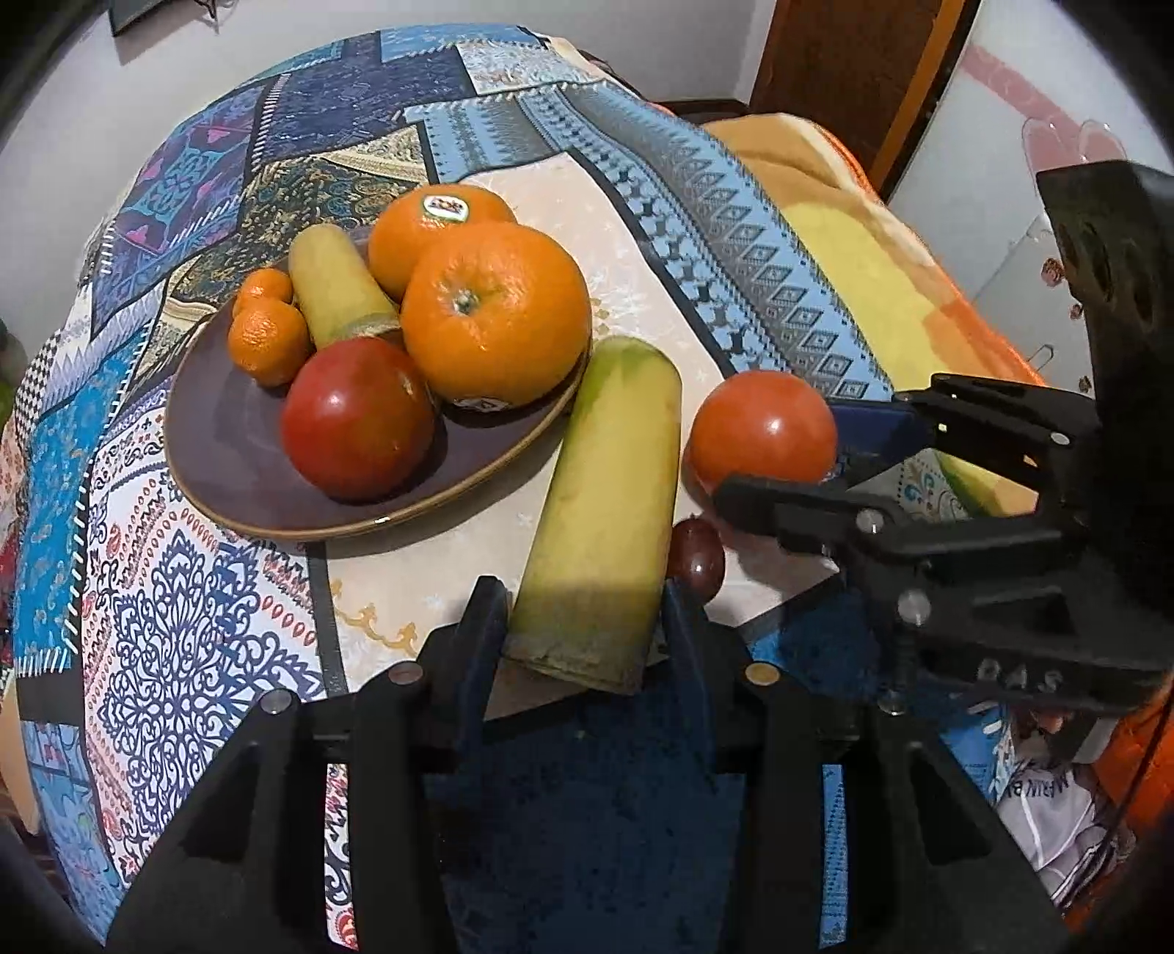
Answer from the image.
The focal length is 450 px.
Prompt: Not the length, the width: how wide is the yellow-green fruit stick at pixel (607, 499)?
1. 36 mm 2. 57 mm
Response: 1. 36 mm

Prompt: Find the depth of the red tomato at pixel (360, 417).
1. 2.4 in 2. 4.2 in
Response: 2. 4.2 in

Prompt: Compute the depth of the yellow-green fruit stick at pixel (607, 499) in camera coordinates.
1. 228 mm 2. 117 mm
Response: 2. 117 mm

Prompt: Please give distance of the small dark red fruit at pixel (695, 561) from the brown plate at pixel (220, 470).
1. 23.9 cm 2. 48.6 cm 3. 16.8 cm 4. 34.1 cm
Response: 3. 16.8 cm

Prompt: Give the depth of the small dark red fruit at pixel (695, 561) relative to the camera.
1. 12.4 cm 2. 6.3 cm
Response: 1. 12.4 cm

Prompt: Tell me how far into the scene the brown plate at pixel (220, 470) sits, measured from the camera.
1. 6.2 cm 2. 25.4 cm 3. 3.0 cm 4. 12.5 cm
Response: 4. 12.5 cm

